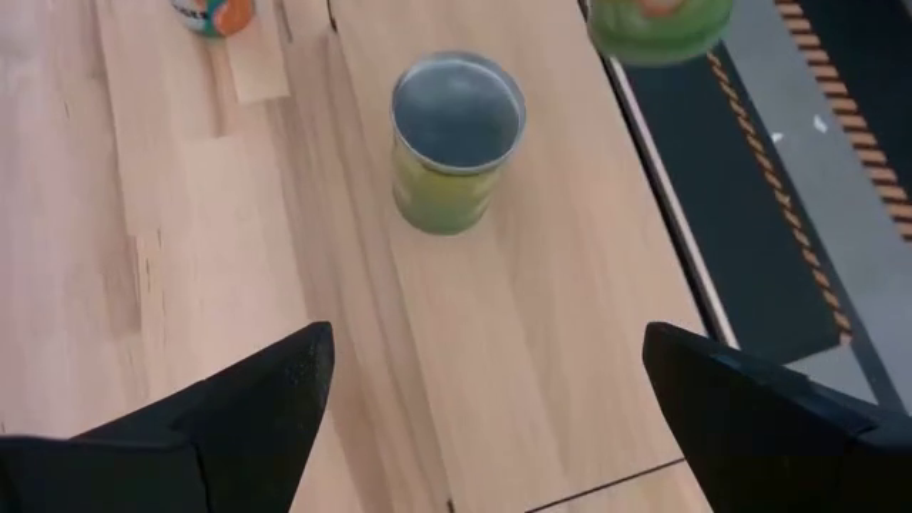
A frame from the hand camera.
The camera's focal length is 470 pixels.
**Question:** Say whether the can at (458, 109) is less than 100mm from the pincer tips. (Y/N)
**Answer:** N

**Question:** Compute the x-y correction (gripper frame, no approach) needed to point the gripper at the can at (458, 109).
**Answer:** 9mm to the left, 45mm up

